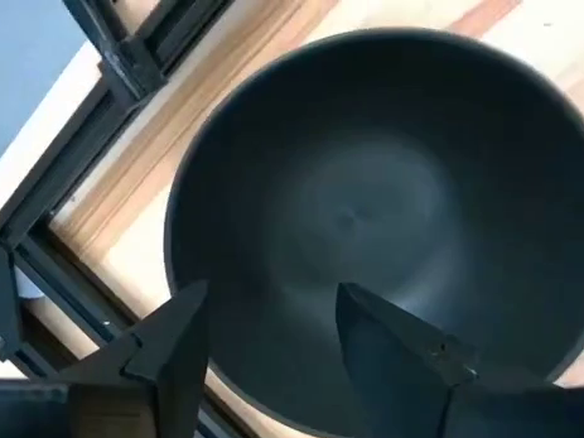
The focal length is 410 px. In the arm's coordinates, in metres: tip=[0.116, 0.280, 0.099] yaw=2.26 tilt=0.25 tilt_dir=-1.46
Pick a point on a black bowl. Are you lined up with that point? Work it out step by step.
Black bowl: pixel (394, 169)
Spot straight below the gripper: (305, 228)
Offset right in the picture ≈ 0.040 m
Offset up in the picture ≈ 0.029 m
Picture right, in the arm's axes = (cos(yaw), sin(yaw)) = (cos(2.26), sin(2.26)) = (-0.636, 0.772)
Picture up, in the arm's axes = (-sin(yaw), cos(yaw)) = (-0.772, -0.636)
Move = offset right × picture right + offset up × picture up = 0.040 × (-0.636, 0.772) + 0.029 × (-0.772, -0.636) = (-0.048, 0.012) m
Target = tip + move = (0.116, 0.280) + (-0.048, 0.012) = (0.068, 0.292) m
Length of the move = √((-0.048)² + 0.012²) = 0.049 m
Lined up (within 0.02 m)? 0.049 ≥ 0.02, so no
